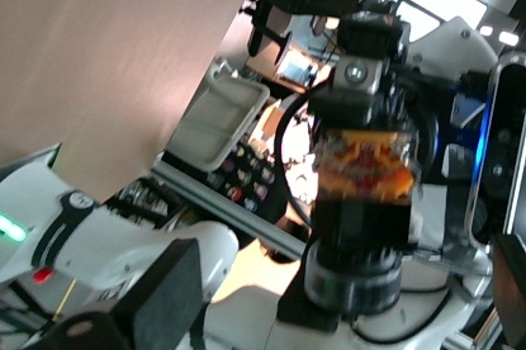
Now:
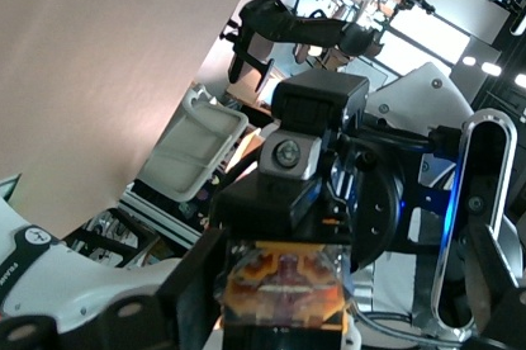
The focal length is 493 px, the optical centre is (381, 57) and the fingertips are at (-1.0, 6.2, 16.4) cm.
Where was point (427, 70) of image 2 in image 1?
[456, 22]
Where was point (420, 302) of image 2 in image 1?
[450, 237]
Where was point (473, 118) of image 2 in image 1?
[500, 61]
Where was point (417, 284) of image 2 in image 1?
[447, 220]
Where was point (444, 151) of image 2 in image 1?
[474, 92]
